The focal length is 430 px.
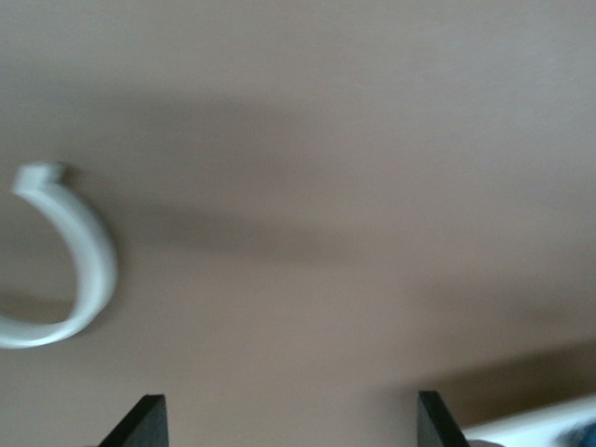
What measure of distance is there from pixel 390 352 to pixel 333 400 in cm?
8.0

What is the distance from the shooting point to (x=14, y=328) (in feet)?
1.32

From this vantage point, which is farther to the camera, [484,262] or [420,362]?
[420,362]

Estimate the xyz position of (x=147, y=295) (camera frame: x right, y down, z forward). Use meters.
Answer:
(-0.138, 0.066, 0.396)

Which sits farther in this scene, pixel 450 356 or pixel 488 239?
pixel 450 356

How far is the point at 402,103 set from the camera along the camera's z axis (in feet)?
1.07

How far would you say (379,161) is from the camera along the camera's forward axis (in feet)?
1.12

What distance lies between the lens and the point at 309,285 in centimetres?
38.2

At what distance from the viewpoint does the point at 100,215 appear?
0.37m

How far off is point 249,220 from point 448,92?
19.0cm

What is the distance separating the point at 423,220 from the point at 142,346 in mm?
290

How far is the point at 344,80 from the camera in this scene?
32.6cm

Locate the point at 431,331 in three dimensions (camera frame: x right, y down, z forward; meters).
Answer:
(0.125, 0.102, 0.389)

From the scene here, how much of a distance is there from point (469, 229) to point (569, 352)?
167 mm

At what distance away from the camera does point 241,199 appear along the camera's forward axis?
0.36 m

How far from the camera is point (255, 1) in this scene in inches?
12.34

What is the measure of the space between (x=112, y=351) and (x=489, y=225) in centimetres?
37.1

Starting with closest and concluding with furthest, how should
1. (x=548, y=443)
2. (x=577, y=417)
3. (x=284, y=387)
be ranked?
(x=577, y=417) → (x=548, y=443) → (x=284, y=387)

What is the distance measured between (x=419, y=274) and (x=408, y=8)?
0.21m

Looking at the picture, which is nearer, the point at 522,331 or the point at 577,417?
the point at 577,417

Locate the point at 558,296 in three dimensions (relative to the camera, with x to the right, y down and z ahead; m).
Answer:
(0.237, 0.066, 0.369)

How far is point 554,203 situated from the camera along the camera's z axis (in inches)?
13.50

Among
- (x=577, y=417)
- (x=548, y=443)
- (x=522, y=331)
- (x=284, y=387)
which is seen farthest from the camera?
(x=284, y=387)
